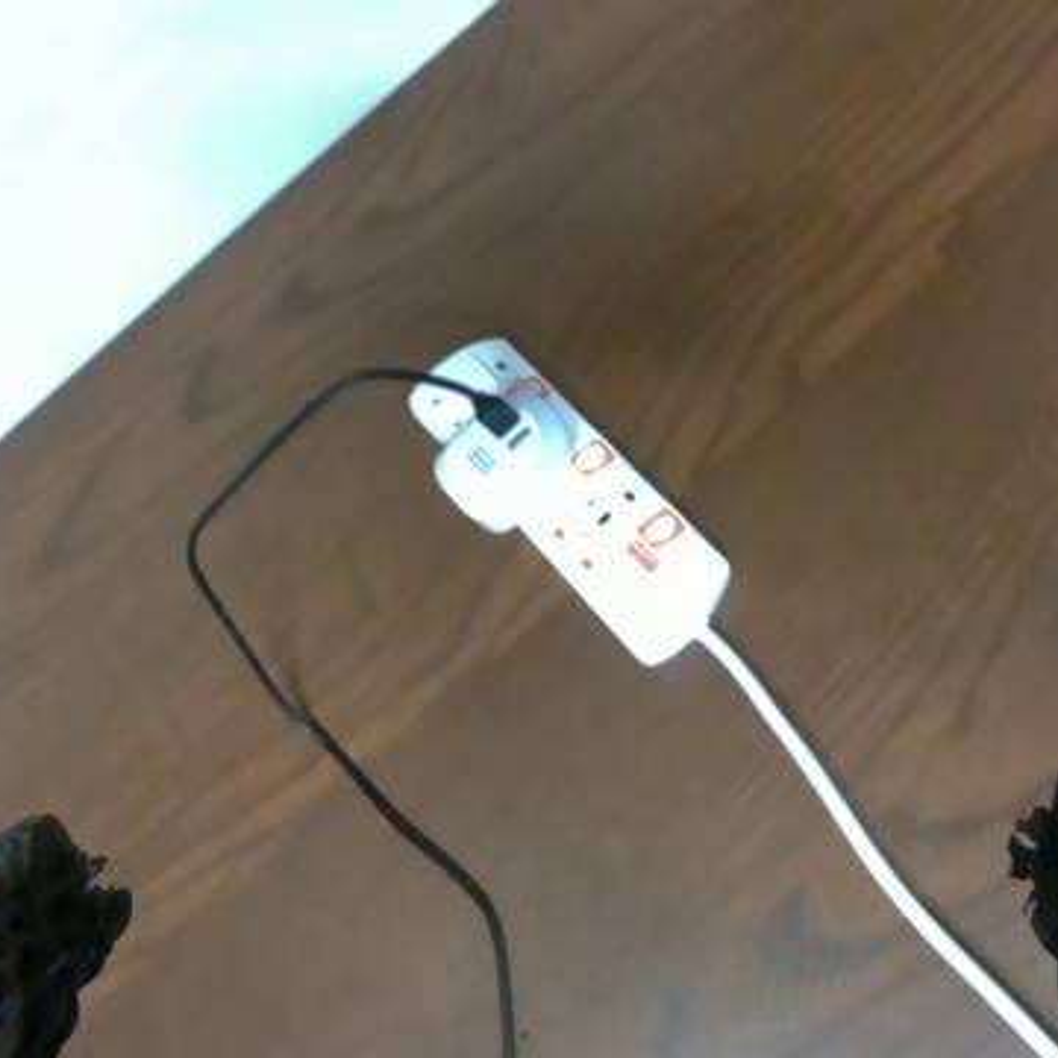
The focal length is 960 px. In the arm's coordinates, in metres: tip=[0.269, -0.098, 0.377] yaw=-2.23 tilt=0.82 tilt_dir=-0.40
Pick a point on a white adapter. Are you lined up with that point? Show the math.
White adapter: at (545, 480)
Spot straight below the gripper: (751, 877)
Offset right in the image ≈ -0.088 m
Offset up in the image ≈ 0.190 m
Image right, in the arm's axes = (cos(yaw), sin(yaw)) = (cos(-2.23), sin(-2.23)) = (-0.612, -0.790)
Image up, in the arm's axes = (-sin(yaw), cos(yaw)) = (0.790, -0.612)
Move = offset right · image right + offset up · image up = -0.088 · (-0.612, -0.790) + 0.190 · (0.790, -0.612) = (0.204, -0.047) m
Target = tip + move = (0.269, -0.098) + (0.204, -0.047) = (0.473, -0.145) m
Distance to move = √(0.204² + (-0.047)²) = 0.209 m
Lined up (within 0.02 m)? 0.209 ≥ 0.02, so no
